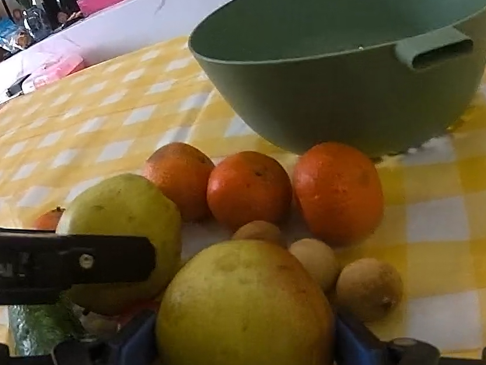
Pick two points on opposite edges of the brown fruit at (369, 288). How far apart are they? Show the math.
Physical size ≈ 2.5 cm
Edge pixels: (342, 269), (395, 306)
Size in the image = √((395 - 342)² + (306 - 269)²) = 65 px
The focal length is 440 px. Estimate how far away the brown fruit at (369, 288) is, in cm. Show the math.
Depth = focal length · physical size / size in the image = 440 · 2.5 / 65 = 16.9 cm
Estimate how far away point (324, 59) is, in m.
0.17
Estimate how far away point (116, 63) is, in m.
0.57
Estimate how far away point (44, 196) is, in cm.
34.5
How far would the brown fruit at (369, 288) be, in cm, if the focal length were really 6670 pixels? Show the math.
Depth = focal length · physical size / size in the image = 6670 · 2.5 / 65 = 256.5 cm
